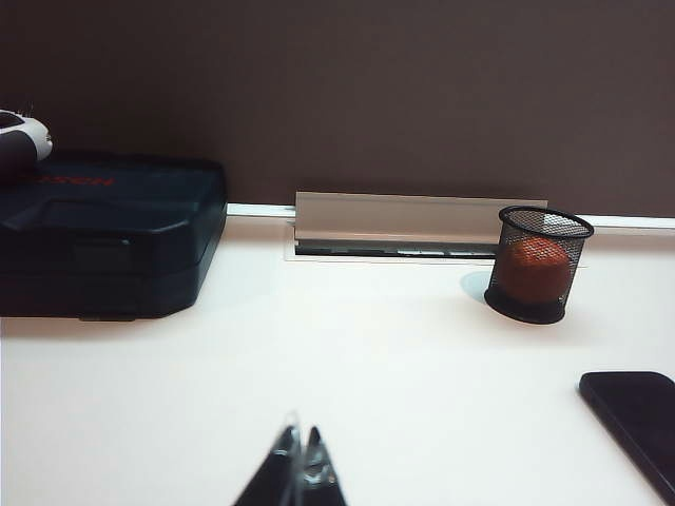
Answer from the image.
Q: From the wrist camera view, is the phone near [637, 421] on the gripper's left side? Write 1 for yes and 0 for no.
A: 0
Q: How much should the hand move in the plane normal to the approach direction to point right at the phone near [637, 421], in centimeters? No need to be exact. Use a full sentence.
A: To center the phone near [637, 421] on the tool axis, the gripper moves 22 centimeters right and 20 centimeters down.
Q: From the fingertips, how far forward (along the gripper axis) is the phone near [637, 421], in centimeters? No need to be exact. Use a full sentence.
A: Measured along the approach axis, the fingertips are short of the phone near [637, 421] by 18 centimeters.
